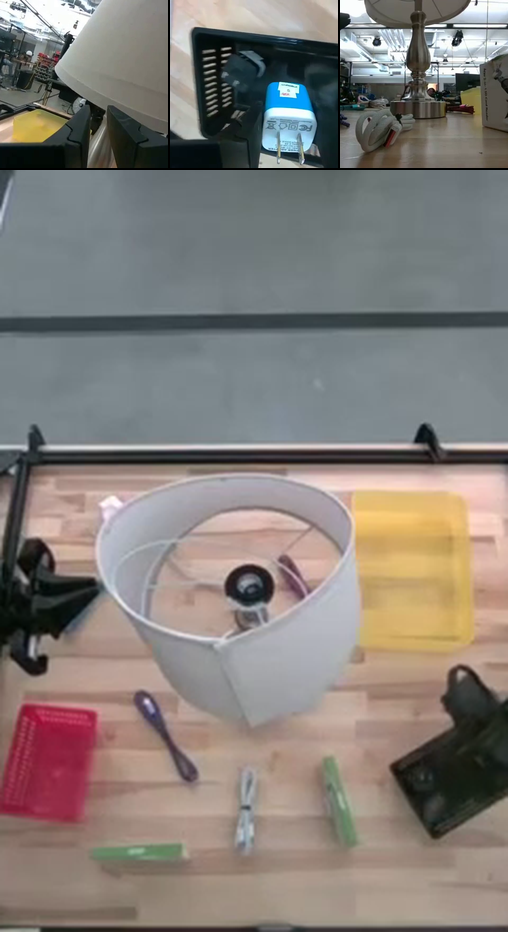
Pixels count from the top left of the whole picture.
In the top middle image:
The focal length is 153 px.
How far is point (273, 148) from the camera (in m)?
0.09
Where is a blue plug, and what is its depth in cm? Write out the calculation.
Position in the image: (287, 116)
Edge pixels: (263, 120), (316, 126)
Apparent size = √((316 - 263)² + (126 - 120)²) = 53 px
True size ≈ 3.0 cm
Distance = focal length · true size / apparent size = 153 · 3.0 / 53 = 8.7 cm
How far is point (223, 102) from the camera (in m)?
0.17
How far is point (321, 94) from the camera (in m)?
0.17
